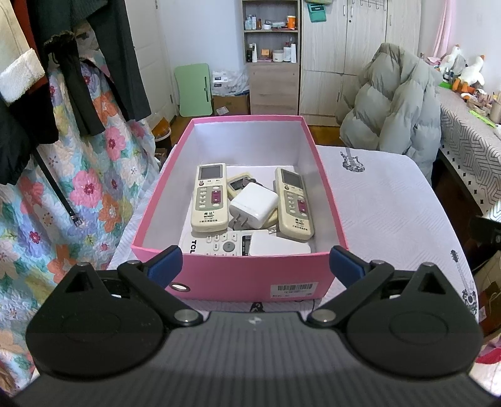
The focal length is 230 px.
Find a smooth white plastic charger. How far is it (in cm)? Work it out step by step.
Position in the image: (255, 205)
Edges: (239, 223), (266, 188)
Size in the image = √((266 - 239)² + (223 - 188)²) = 44 px
Actual size ≈ 6.4 cm
Distance = focal length × actual size / size in the image = 230 × 6.4 / 44 = 33.5 cm
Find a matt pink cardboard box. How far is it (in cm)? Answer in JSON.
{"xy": [237, 275], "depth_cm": 21.0}
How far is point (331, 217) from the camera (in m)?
0.239
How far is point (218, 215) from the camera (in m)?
0.312
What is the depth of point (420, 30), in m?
1.269
